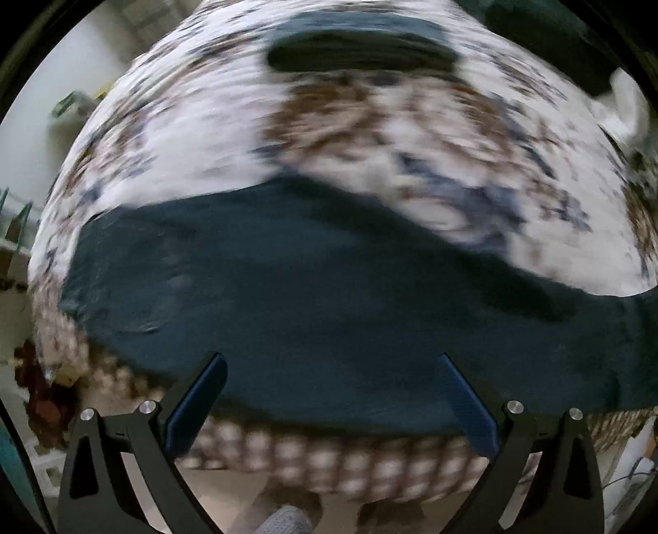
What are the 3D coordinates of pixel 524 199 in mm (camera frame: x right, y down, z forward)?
(253, -103, 248)

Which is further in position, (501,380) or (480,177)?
(480,177)

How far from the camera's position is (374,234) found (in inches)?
9.79

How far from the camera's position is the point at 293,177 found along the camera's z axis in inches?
10.74

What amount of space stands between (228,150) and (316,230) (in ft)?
0.633

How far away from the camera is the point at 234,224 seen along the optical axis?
25.8cm

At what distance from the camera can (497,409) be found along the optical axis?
62 mm

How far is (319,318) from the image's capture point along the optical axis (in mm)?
228

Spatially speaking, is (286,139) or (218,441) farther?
(286,139)

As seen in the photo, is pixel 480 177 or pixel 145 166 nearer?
pixel 480 177

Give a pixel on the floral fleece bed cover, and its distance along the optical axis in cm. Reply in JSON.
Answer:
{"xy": [411, 135], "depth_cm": 28.0}

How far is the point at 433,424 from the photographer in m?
0.195

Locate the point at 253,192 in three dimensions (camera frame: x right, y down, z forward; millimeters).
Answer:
(-89, -99, 268)

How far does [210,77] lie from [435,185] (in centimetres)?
51.1

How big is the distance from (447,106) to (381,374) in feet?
1.252

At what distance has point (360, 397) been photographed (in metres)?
0.207

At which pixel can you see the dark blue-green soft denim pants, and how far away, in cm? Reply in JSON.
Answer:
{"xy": [329, 287], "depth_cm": 23.5}

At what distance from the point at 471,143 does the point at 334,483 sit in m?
0.454

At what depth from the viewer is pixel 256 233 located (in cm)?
25.3
